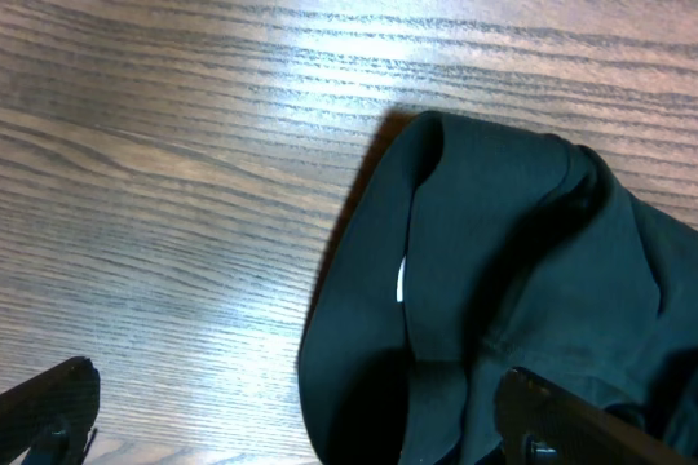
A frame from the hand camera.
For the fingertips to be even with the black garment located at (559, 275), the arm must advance 9.5 centimetres.
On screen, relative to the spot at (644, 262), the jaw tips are lower.
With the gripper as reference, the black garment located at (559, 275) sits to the right.
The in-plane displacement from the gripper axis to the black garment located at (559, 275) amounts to 12.1 centimetres right and 3.1 centimetres down.
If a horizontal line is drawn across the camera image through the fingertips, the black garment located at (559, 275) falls above it.
